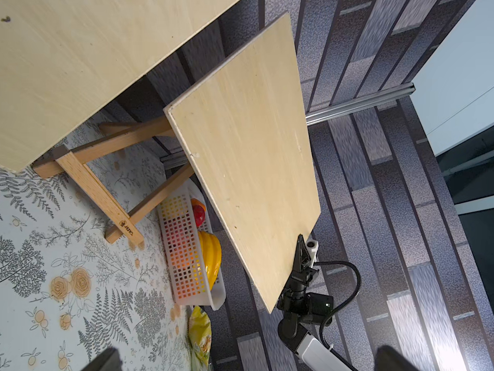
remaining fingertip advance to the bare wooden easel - 25.6 centimetres
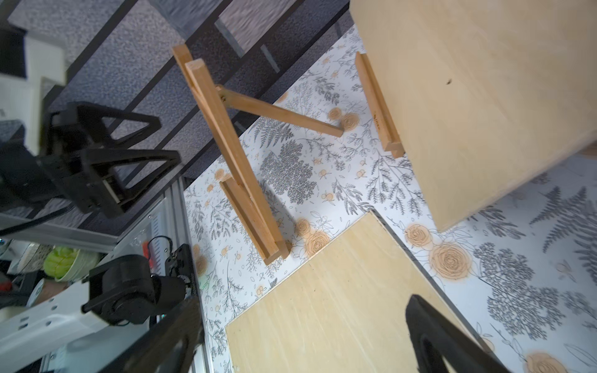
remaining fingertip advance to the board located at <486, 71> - 10.6 centimetres
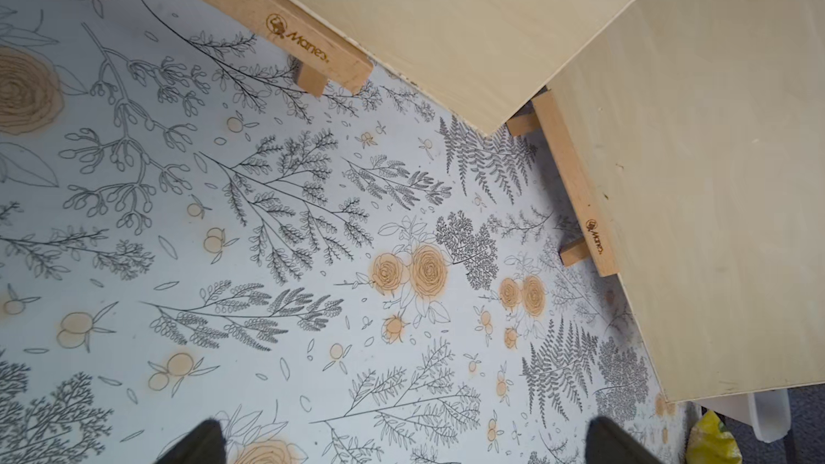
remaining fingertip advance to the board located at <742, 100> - 26.1 centimetres
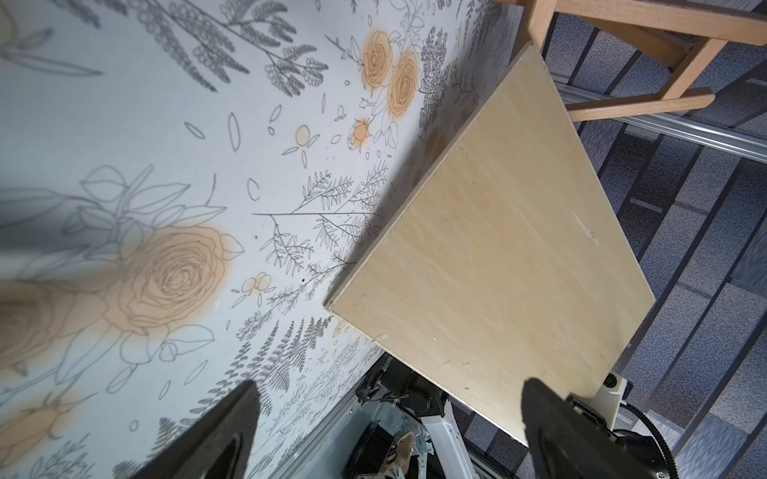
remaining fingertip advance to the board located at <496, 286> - 17.5 centimetres
